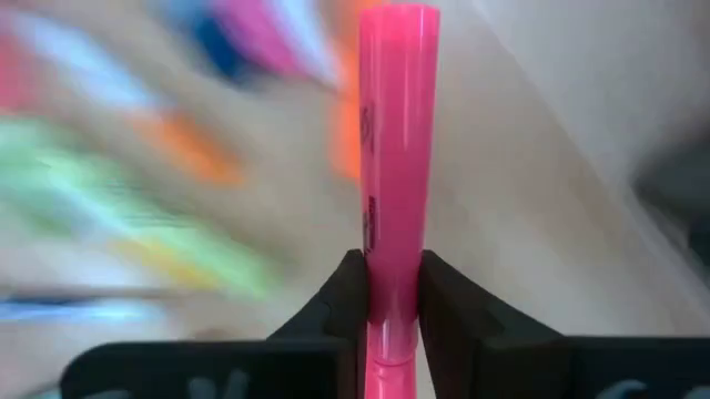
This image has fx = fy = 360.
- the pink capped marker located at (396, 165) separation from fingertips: 0.04 m
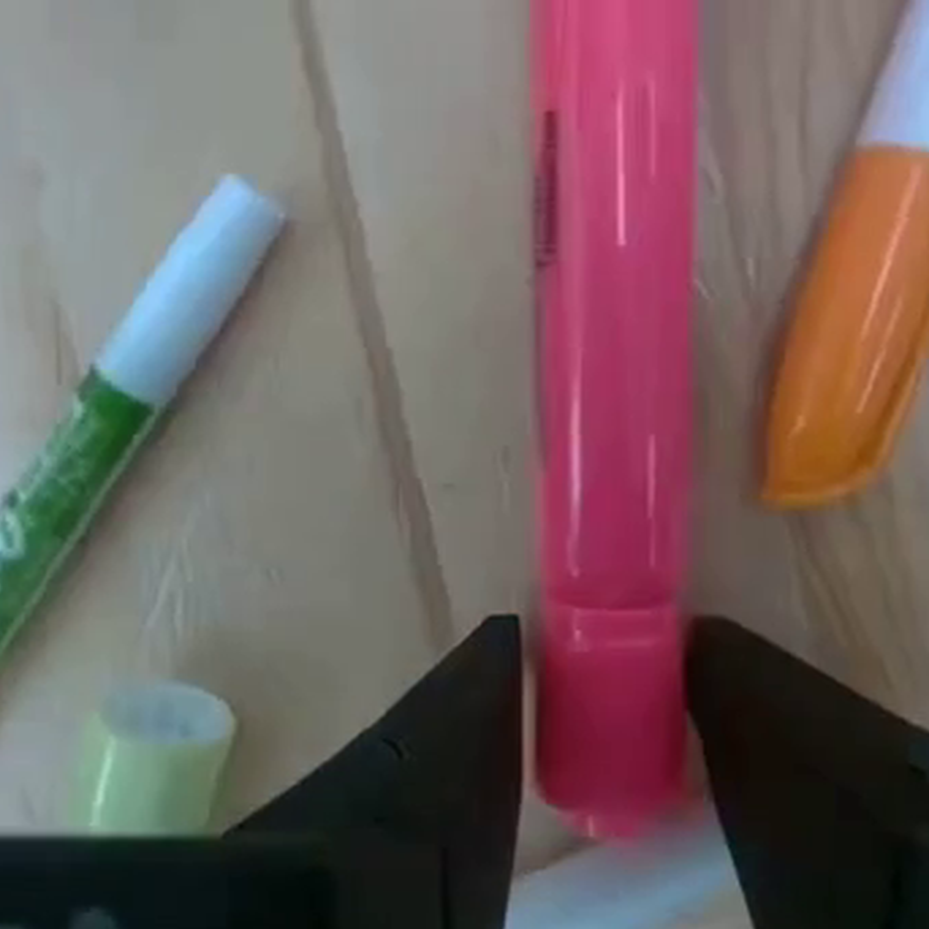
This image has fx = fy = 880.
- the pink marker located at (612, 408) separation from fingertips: 0.03 m
